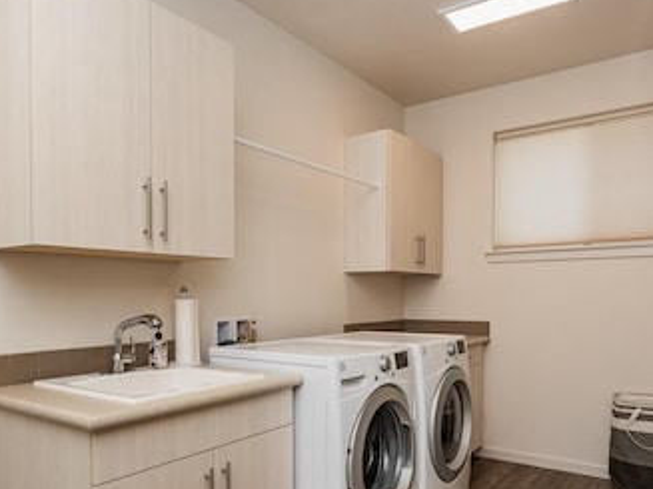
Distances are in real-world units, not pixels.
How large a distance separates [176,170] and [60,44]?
1.77ft

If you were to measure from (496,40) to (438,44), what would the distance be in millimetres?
309

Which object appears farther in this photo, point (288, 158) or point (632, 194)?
point (632, 194)

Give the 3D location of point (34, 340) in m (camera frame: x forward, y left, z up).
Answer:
(1.76, 1.01, -0.33)

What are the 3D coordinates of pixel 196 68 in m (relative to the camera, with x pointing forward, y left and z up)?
(2.07, 0.49, 0.64)

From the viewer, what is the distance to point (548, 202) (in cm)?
393

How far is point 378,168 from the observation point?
139 inches

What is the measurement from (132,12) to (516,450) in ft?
11.6

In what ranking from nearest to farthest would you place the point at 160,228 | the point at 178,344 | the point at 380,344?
the point at 160,228 < the point at 178,344 < the point at 380,344

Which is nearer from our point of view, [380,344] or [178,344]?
[178,344]

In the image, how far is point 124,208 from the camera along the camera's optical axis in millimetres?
1742

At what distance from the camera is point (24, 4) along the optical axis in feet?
5.14

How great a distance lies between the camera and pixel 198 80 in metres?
2.08

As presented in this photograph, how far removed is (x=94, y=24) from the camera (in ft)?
5.58

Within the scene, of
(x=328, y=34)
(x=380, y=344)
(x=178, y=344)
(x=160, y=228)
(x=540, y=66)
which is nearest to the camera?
(x=160, y=228)

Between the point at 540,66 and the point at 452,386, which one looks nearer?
the point at 452,386

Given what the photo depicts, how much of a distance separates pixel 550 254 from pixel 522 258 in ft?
0.55

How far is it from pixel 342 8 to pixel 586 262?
216 cm

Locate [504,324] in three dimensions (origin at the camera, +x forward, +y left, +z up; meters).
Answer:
(3.95, -1.18, -0.57)

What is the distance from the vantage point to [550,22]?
3.22m

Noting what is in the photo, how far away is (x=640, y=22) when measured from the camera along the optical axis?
3.29 metres

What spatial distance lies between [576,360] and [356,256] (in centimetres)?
154

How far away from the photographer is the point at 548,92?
3.94 m
